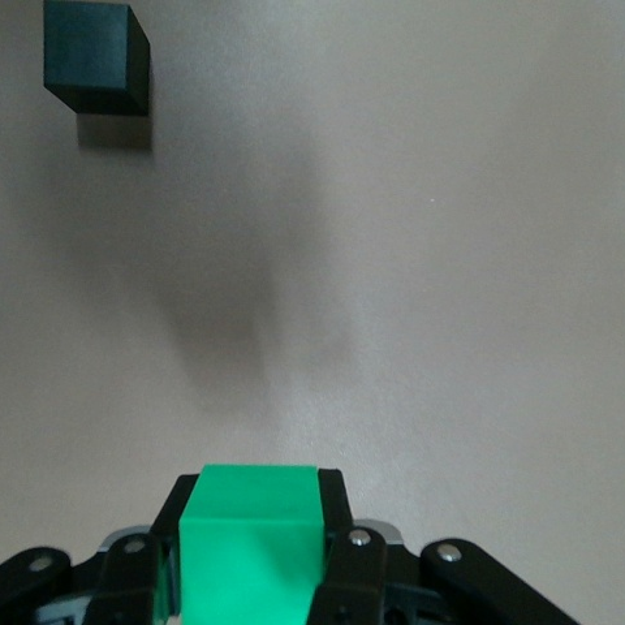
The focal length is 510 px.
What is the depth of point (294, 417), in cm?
25.1
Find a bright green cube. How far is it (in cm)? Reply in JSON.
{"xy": [253, 520], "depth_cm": 11.9}
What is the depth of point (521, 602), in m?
0.092
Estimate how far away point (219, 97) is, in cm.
23.9
